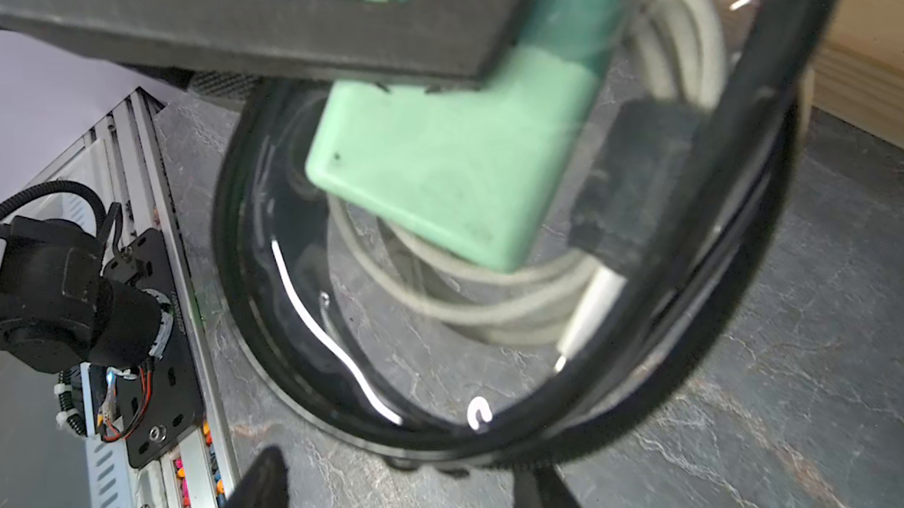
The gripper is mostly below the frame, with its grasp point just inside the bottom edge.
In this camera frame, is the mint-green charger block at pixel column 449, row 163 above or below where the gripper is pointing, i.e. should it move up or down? up
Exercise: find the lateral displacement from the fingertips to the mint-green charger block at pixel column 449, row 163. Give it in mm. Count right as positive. +8
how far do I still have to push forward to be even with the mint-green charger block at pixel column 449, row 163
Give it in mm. 12
